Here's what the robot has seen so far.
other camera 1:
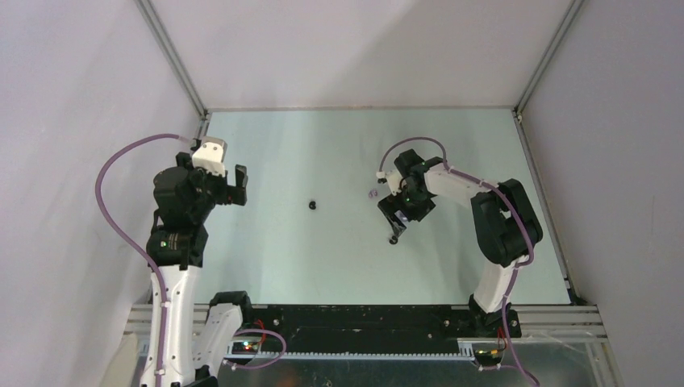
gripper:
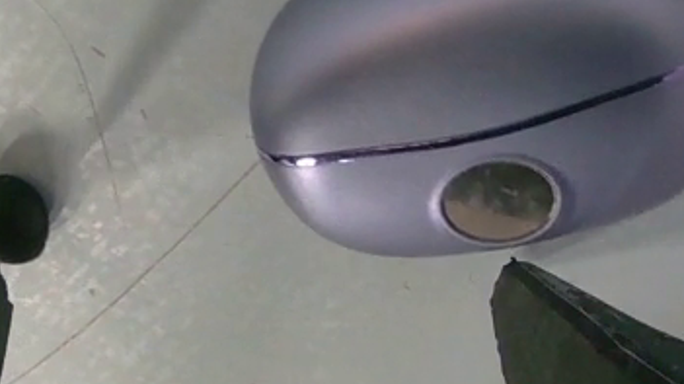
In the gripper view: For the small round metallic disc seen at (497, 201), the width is 15 mm.
